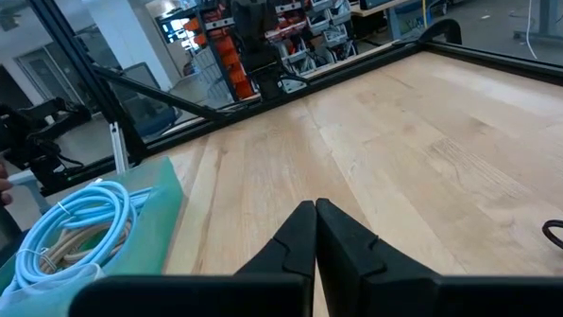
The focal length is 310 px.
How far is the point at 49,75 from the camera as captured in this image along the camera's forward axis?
4569 millimetres

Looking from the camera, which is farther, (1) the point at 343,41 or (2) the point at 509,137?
(1) the point at 343,41

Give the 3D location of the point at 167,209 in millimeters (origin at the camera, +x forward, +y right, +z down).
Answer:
(430, -161, 72)

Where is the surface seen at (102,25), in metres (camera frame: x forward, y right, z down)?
(4.449, -2.629, -1.956)

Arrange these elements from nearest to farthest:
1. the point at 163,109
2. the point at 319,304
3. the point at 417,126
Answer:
1. the point at 319,304
2. the point at 417,126
3. the point at 163,109

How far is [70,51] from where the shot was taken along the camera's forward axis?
636 mm

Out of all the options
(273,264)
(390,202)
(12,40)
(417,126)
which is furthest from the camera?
(12,40)

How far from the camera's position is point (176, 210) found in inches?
18.05

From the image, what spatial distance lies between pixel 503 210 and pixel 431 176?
8.0 centimetres

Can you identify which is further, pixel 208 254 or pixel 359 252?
pixel 208 254

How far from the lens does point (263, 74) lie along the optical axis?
70.9cm

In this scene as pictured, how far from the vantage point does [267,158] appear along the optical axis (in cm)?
51.2

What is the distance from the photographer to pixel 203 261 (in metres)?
0.346

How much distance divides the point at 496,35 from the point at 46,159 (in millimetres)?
3534

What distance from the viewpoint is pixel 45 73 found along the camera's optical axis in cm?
454.9

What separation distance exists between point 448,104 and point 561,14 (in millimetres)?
3288

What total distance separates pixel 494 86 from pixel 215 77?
2644 mm

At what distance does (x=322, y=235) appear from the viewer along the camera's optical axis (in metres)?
0.084

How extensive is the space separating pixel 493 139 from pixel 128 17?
17.247ft

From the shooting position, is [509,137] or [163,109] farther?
[163,109]

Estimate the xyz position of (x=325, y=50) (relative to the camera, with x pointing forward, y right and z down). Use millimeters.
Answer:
(2296, 331, -811)

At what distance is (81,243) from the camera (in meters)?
0.378

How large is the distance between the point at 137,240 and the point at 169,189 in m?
0.134
